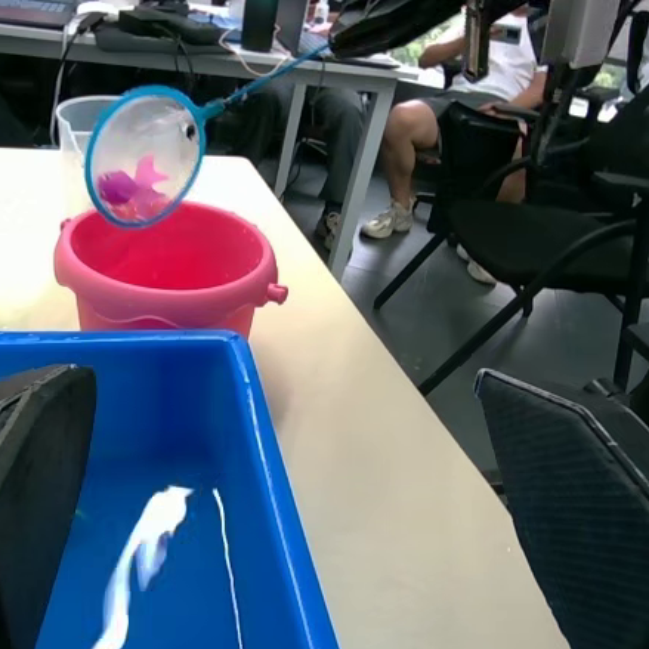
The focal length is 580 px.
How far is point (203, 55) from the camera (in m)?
1.023
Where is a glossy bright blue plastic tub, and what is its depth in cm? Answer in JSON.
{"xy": [184, 420], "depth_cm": 25.6}
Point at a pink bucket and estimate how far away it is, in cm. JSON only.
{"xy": [226, 269], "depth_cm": 33.6}
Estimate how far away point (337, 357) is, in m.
0.387
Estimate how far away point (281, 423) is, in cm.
33.0
